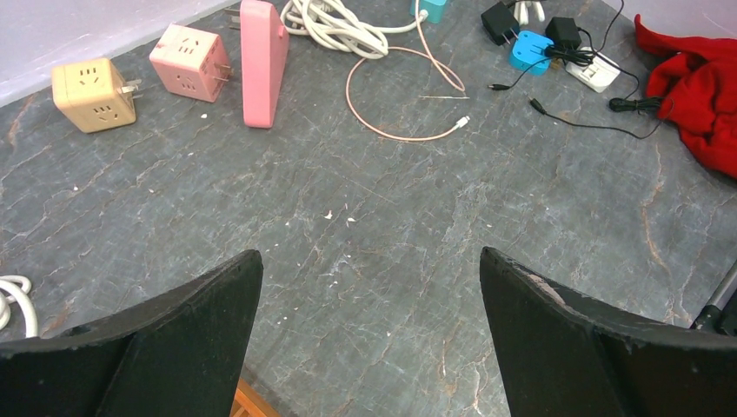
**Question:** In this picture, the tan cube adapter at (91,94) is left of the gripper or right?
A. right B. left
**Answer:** B

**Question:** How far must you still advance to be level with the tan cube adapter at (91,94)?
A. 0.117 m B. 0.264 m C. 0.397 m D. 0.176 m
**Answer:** B

